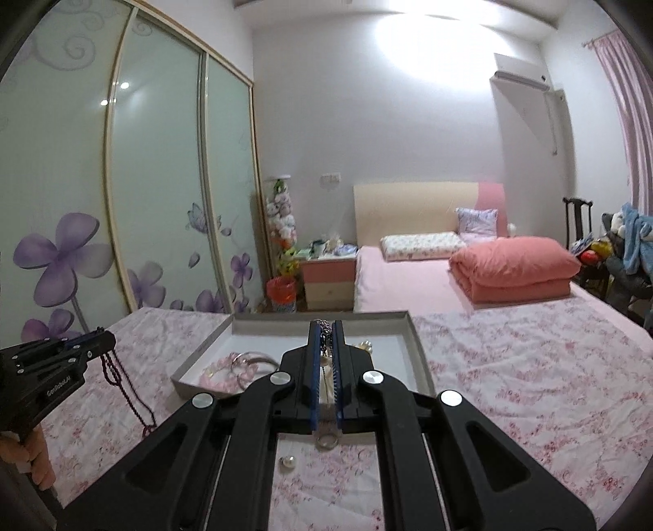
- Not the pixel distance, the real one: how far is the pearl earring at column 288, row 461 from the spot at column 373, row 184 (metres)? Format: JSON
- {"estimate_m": 2.17}
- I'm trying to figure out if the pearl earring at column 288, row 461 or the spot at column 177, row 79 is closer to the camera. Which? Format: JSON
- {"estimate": "pearl earring at column 288, row 461"}
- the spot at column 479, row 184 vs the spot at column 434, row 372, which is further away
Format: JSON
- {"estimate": "spot at column 479, row 184"}
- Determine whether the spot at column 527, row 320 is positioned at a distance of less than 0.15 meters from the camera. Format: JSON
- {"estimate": false}
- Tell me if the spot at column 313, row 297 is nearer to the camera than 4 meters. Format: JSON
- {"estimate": true}
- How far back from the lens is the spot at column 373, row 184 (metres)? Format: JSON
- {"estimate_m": 2.11}
